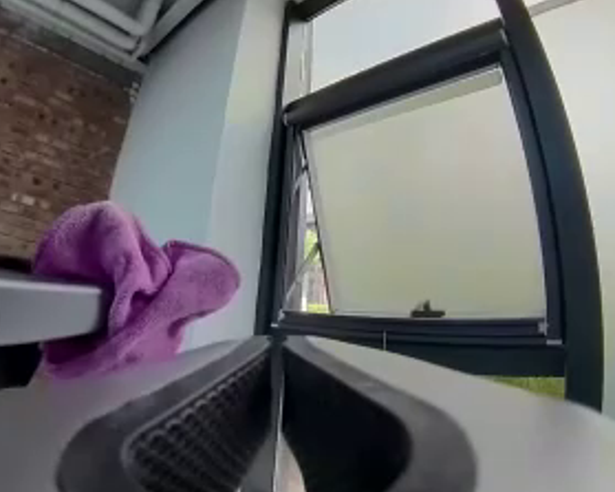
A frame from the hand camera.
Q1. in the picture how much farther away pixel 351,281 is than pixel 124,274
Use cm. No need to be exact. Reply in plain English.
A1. The additional distance from the camera to pixel 351,281, beyond pixel 124,274, is 104 centimetres.

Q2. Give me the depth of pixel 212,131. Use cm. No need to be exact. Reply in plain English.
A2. Measured from the camera, pixel 212,131 is 109 centimetres away.

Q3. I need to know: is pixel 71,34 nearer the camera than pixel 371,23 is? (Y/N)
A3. N.

